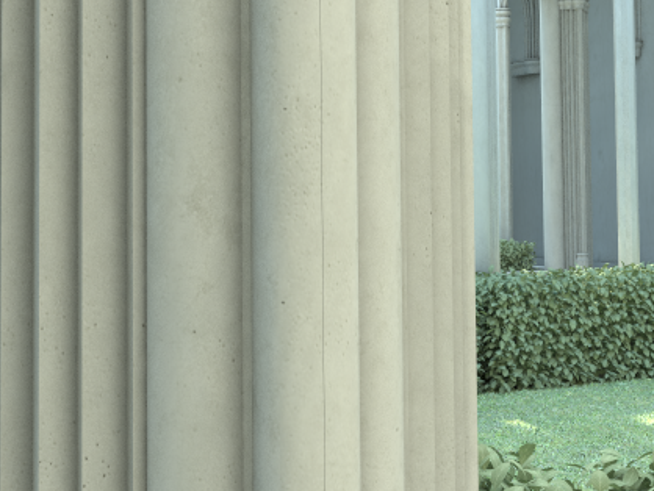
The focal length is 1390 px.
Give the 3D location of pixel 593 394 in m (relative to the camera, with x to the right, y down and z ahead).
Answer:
(1.95, 1.10, 10.15)

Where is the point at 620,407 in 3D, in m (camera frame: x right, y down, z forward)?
(2.00, 1.11, 9.45)

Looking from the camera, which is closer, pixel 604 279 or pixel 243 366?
pixel 243 366

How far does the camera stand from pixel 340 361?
1.65 m

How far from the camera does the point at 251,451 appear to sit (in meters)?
1.70

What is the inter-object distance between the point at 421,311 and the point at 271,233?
0.34 metres

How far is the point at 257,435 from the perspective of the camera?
167 centimetres

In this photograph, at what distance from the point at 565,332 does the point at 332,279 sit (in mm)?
9339

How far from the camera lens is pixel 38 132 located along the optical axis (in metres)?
1.74

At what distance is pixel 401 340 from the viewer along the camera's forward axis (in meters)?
1.81

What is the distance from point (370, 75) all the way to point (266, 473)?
497mm

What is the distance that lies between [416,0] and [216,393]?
0.59 metres

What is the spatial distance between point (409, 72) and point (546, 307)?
8906 millimetres

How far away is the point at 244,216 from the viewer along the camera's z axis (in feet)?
5.54

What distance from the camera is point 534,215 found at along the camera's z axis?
26.2 meters

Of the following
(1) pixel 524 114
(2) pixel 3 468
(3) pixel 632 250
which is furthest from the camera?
(1) pixel 524 114

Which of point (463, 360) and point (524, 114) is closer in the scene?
point (463, 360)

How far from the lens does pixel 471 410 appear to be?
2041mm

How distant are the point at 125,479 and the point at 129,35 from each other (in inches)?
21.2

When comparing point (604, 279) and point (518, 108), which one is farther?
point (518, 108)

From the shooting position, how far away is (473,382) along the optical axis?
2.04 meters

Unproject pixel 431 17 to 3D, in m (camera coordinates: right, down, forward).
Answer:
(0.14, -0.32, 1.92)

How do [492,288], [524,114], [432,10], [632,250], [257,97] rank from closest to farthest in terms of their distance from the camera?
[257,97] → [432,10] → [492,288] → [632,250] → [524,114]
